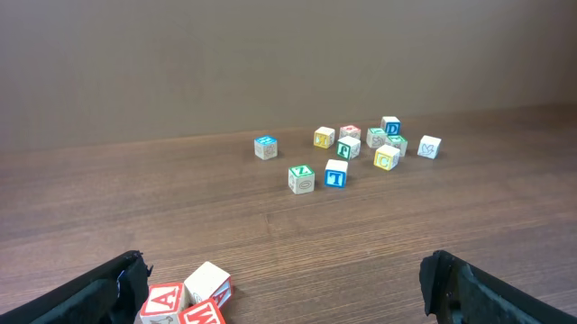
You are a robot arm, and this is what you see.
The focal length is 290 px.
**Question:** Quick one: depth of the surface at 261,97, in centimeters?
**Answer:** 59.4 cm.

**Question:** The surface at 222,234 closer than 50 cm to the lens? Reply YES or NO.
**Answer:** YES.

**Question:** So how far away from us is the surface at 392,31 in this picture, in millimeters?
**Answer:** 588 mm.

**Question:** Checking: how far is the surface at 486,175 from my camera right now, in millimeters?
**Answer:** 471 mm.

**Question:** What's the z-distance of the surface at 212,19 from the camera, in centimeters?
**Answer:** 50.3 cm.

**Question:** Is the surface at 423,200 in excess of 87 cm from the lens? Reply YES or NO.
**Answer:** NO.

